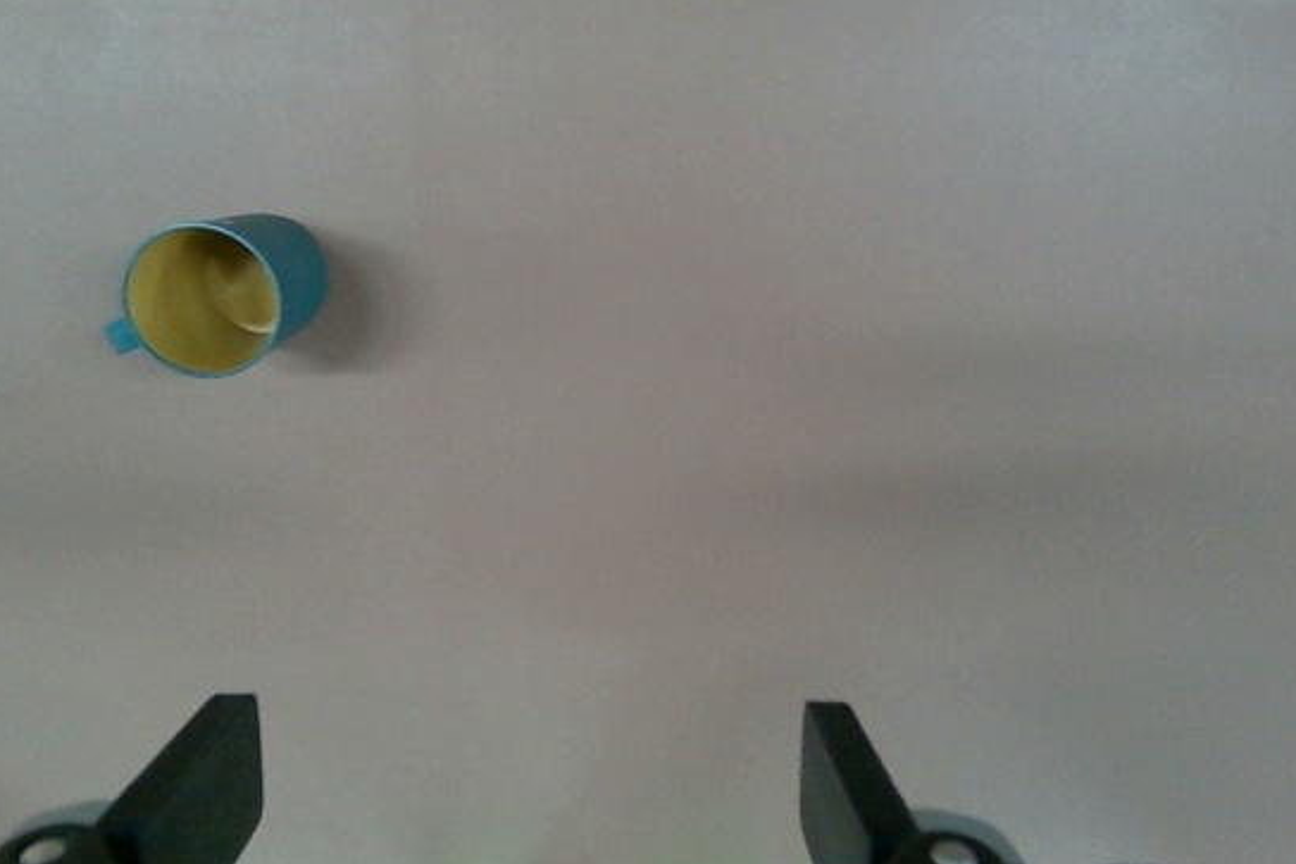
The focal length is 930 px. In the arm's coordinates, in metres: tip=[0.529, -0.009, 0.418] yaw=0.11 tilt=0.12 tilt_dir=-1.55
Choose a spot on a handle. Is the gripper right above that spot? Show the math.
Handle: pixel (122, 336)
Where the gripper would land: (583, 322)
Offset right in the picture ≈ -0.246 m
Offset up in the picture ≈ 0.009 m
Picture right, in the arm's axes = (cos(yaw), sin(yaw)) = (cos(0.11), sin(0.11)) = (0.994, 0.110)
Picture up, in the arm's axes = (-sin(yaw), cos(yaw)) = (-0.110, 0.994)
Move = offset right · picture right + offset up · picture up = -0.246 · (0.994, 0.110) + 0.009 · (-0.110, 0.994) = (-0.246, -0.018) m
Goal = tip + move = (0.529, -0.009) + (-0.246, -0.018) = (0.283, -0.027) m
Distance to move = √((-0.246)² + (-0.018)²) = 0.247 m
Lined up (within 0.02 m)? 0.247 ≥ 0.02, so no
